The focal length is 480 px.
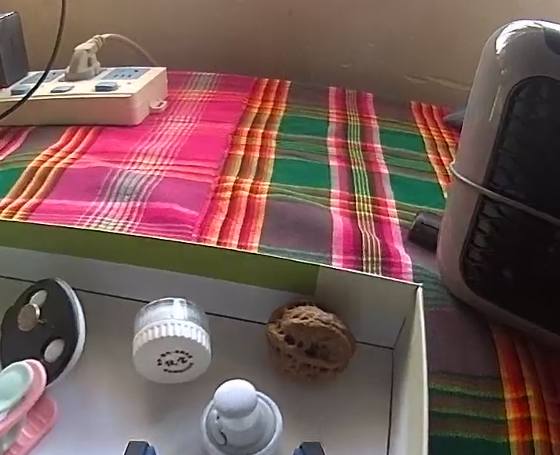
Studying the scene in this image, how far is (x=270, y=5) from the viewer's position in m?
0.479

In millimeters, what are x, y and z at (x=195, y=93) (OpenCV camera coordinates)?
(-70, -120, 412)

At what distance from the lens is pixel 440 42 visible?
46.6 centimetres

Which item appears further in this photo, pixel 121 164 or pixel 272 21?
pixel 272 21

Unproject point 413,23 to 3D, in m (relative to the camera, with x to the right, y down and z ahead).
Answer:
(0.141, -0.217, 0.461)

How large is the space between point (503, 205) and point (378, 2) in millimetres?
359

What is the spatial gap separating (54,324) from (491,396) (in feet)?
0.555

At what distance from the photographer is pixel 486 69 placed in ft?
0.567

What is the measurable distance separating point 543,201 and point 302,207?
0.429 feet

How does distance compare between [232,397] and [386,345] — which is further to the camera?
[386,345]

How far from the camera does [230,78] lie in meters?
0.447

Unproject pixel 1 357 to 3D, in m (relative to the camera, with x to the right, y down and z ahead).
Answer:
(-0.105, 0.045, 0.156)

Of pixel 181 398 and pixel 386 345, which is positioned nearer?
pixel 181 398

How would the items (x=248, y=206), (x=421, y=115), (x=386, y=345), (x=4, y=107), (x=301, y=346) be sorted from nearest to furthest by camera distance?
(x=301, y=346) → (x=386, y=345) → (x=248, y=206) → (x=4, y=107) → (x=421, y=115)

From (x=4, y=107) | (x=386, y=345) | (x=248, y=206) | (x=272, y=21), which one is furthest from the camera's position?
(x=272, y=21)

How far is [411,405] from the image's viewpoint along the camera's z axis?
13.8 centimetres

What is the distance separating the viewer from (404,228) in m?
0.265

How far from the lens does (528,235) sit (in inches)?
6.90

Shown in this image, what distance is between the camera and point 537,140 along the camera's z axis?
159mm

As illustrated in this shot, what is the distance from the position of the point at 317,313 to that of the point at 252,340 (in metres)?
0.035

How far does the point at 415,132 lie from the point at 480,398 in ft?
0.848

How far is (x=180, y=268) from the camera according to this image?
180mm

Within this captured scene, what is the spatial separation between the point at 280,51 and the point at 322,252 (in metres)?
0.335
